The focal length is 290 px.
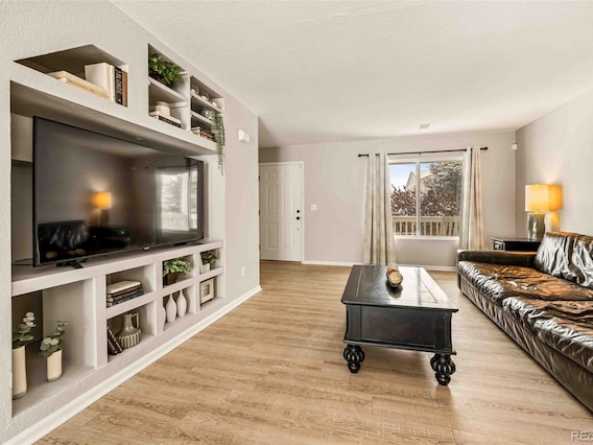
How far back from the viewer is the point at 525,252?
3.34 metres

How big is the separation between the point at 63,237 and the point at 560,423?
2823 mm

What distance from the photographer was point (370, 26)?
1991 mm

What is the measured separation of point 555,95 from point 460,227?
229 cm

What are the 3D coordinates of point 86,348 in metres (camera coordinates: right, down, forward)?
(-1.26, 0.76, 1.76)

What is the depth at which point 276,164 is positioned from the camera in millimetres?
5930

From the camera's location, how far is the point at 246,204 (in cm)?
358

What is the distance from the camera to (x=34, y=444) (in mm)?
1380

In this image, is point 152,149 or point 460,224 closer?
point 152,149

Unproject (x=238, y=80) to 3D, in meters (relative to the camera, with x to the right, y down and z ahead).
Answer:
(-0.57, -1.41, 2.87)

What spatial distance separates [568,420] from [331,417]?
3.99ft

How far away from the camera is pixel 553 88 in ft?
9.68

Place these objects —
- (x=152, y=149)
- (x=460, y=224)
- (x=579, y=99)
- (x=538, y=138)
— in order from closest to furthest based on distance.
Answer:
(x=152, y=149) → (x=579, y=99) → (x=538, y=138) → (x=460, y=224)

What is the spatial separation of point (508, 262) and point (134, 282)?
12.4 feet

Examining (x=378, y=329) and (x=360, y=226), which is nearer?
(x=378, y=329)

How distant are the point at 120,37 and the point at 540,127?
4.99 meters

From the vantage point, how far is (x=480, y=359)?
2041 mm

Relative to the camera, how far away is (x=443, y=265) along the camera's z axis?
5033 millimetres

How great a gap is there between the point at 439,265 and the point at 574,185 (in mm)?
2295

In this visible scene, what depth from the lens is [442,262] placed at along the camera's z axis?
5.04 m

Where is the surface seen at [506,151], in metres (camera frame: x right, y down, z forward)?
(3.53, -1.18, 4.68)

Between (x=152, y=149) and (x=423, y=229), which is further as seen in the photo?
(x=423, y=229)

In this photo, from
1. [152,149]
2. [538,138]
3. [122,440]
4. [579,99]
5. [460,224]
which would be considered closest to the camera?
[122,440]
